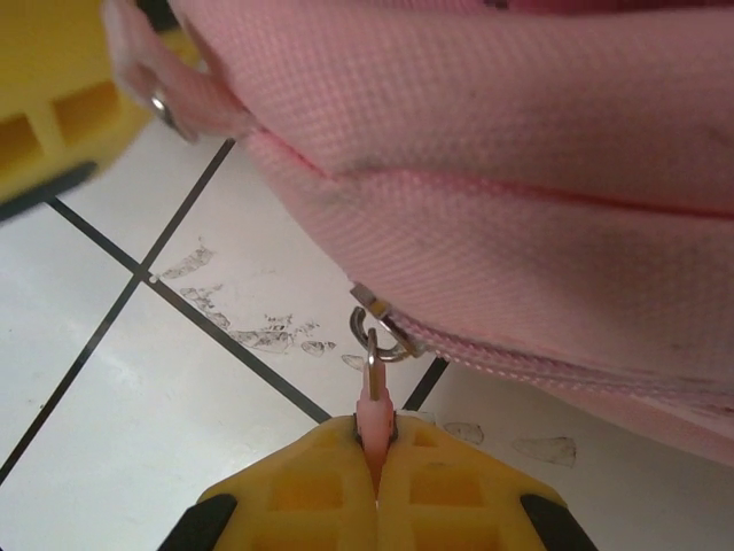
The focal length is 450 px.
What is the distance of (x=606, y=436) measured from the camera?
0.113 m

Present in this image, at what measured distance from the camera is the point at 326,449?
0.252ft

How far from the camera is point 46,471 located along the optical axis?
0.148m

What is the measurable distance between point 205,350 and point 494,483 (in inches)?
4.11

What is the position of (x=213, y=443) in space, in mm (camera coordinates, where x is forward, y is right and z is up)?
(136, -46, -49)

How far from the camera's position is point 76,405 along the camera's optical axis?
0.492ft

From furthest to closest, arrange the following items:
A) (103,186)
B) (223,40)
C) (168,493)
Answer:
(103,186)
(168,493)
(223,40)

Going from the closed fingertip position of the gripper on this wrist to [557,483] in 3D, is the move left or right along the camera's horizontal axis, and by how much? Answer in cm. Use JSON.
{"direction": "right", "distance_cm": 4.6}

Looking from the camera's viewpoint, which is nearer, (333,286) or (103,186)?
(333,286)

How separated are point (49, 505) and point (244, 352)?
3.25 inches

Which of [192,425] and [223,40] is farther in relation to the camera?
[192,425]

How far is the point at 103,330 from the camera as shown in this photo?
0.153 metres

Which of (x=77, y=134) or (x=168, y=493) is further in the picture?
(x=168, y=493)

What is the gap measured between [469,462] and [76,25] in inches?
3.37

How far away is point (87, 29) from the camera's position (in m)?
0.062

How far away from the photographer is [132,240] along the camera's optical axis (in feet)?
0.515

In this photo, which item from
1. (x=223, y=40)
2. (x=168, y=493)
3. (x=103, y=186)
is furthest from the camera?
(x=103, y=186)

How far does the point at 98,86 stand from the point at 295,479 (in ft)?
0.216

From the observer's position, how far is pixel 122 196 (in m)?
0.161

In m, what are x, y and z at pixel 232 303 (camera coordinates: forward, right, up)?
(0.144, -0.043, -0.007)

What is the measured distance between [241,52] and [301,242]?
0.085 meters

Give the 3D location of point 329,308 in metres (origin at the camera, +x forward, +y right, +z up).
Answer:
(0.136, -0.011, -0.008)

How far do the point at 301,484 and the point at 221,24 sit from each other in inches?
2.66

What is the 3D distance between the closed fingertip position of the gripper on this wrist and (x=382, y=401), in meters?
0.011

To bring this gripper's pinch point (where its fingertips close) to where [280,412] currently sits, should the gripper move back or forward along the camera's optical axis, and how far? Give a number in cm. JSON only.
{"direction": "forward", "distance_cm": 4.1}

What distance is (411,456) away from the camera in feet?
0.241

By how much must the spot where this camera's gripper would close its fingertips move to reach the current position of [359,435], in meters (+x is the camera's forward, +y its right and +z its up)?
(-0.011, -0.003, 0.006)
